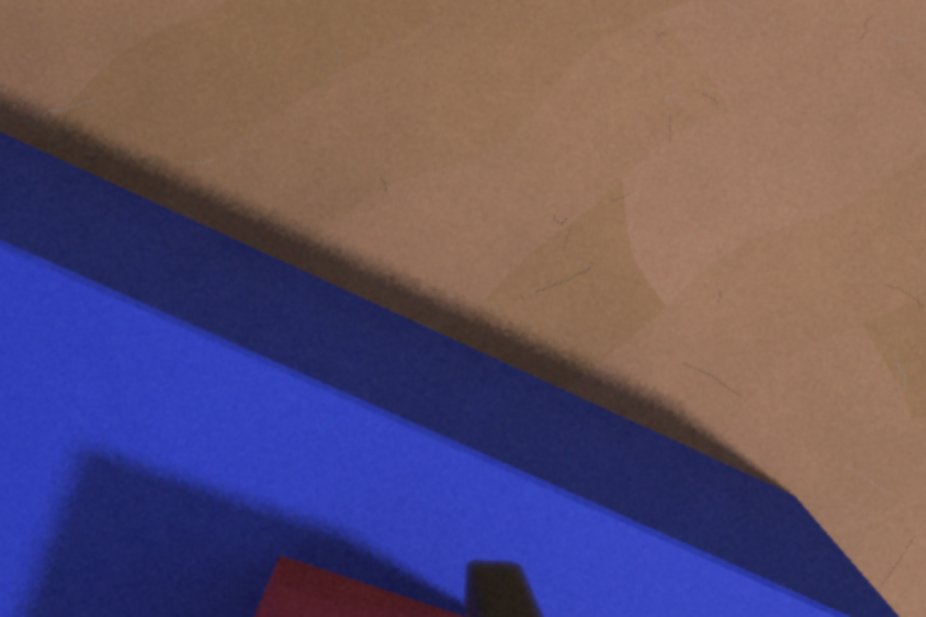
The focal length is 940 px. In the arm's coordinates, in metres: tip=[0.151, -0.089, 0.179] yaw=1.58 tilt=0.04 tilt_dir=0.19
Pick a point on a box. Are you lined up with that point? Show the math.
Box: pixel (202, 425)
Where the gripper would land: (300, 227)
Offset right in the image ≈ -0.012 m
Offset up in the image ≈ -0.019 m
Image right, in the arm's axes = (cos(yaw), sin(yaw)) = (cos(1.58), sin(1.58)) = (-0.009, 1.000)
Image up, in the arm's axes = (-sin(yaw), cos(yaw)) = (-1.000, -0.009)
Move = offset right × image right + offset up × image up = -0.012 × (-0.009, 1.000) + (-0.019) × (-1.000, -0.009) = (0.019, -0.012) m
Goal = tip + move = (0.151, -0.089) + (0.019, -0.012) = (0.170, -0.101) m
Length of the move = √(0.019² + (-0.012)²) = 0.022 m
Lined up (within 0.02 m)? 0.022 ≥ 0.02, so no
